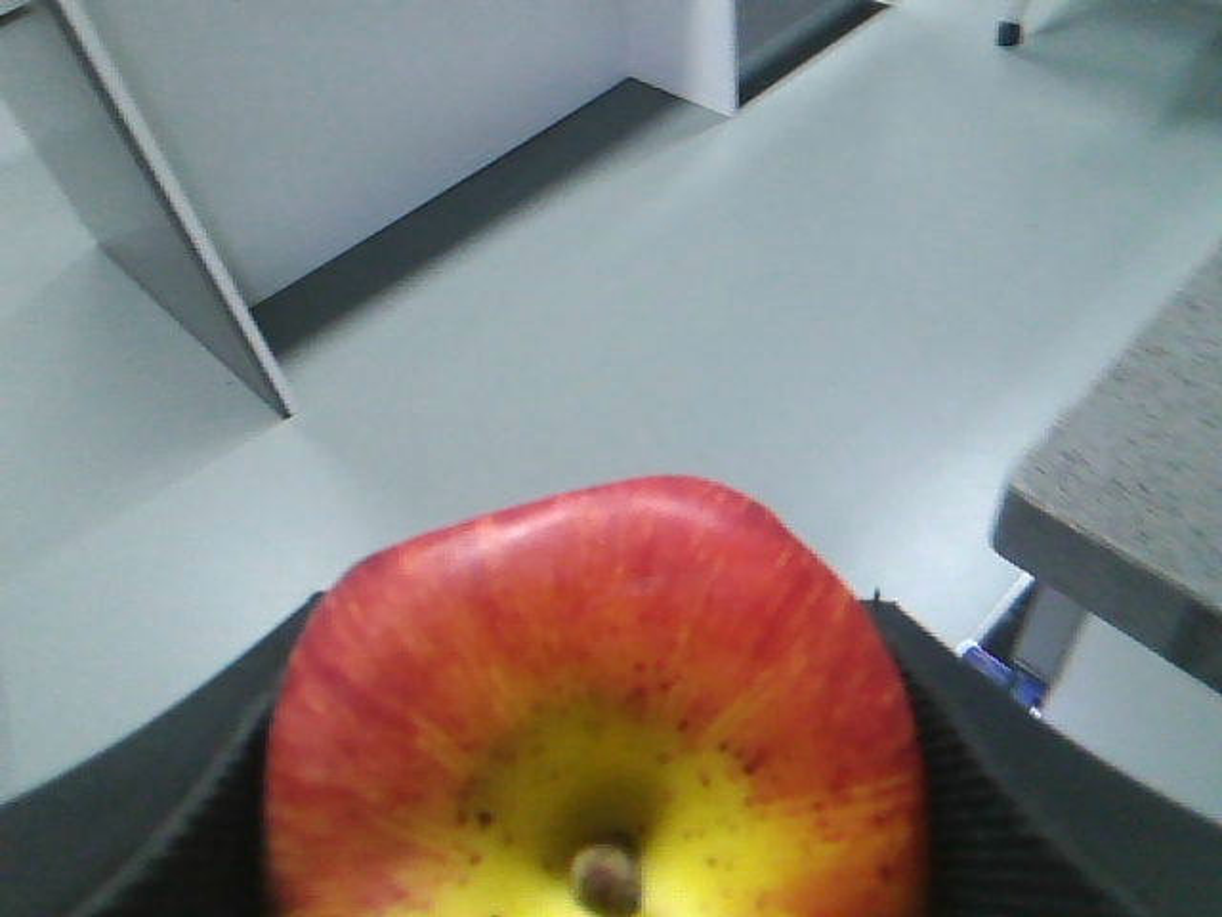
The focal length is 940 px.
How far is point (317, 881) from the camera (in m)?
0.079
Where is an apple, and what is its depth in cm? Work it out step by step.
Position in the image: (596, 652)
Edges: (279, 697), (905, 697)
Apparent span = 905 - 279 = 626 px
True span ≈ 5.7 cm
Depth = focal length · true span / apparent span = 940 · 5.7 / 626 = 8.6 cm
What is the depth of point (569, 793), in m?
0.084
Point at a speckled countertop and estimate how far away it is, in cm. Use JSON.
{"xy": [1137, 507], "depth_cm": 33.3}
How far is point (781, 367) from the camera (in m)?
1.562
